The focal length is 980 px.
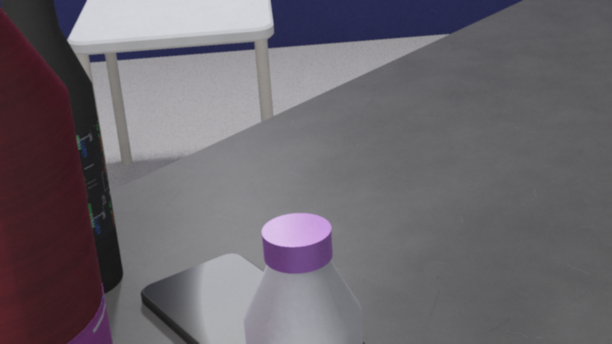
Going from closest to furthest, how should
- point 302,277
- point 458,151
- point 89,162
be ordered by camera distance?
point 302,277
point 89,162
point 458,151

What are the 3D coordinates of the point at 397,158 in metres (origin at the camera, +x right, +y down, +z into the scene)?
(0.076, -0.012, 0.820)

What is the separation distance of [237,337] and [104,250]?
119mm

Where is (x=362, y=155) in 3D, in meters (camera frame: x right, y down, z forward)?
(0.048, -0.014, 0.829)

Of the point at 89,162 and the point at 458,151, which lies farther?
the point at 458,151

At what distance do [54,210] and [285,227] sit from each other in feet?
0.426

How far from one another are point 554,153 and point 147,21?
4.891ft

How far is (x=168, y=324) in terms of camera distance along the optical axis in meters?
0.611

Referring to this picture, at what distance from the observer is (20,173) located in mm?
301

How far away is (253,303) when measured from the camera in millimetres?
432

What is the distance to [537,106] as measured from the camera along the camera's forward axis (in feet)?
2.963

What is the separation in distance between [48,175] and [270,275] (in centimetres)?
13.7

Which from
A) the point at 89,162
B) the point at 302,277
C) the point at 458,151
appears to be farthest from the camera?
the point at 458,151

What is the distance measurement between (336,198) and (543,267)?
0.581 ft

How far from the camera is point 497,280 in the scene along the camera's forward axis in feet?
2.097

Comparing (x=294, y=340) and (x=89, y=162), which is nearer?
(x=294, y=340)

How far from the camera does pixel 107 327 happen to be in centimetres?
36.3

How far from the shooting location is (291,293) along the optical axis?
0.417m

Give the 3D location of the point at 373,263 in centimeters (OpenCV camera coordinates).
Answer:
(4.6, 6.2, 66.8)

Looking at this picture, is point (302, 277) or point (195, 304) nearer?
point (302, 277)

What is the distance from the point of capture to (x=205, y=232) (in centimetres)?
72.3

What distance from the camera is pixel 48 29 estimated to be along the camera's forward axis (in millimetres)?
587
